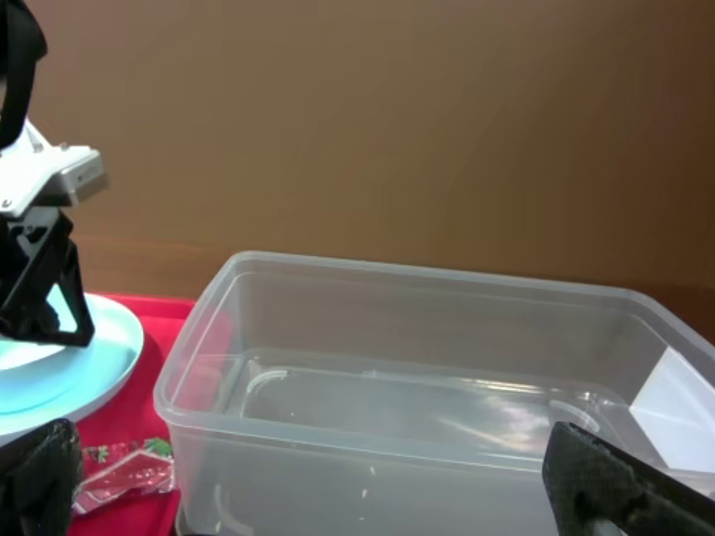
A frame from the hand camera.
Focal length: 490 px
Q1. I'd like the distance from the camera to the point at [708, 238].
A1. roughly 640 mm

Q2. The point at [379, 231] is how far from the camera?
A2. roughly 625 mm

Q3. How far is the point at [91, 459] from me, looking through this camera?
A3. roughly 279 mm

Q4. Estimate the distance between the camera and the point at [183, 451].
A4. roughly 227 mm

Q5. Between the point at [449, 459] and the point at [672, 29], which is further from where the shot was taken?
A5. the point at [672, 29]

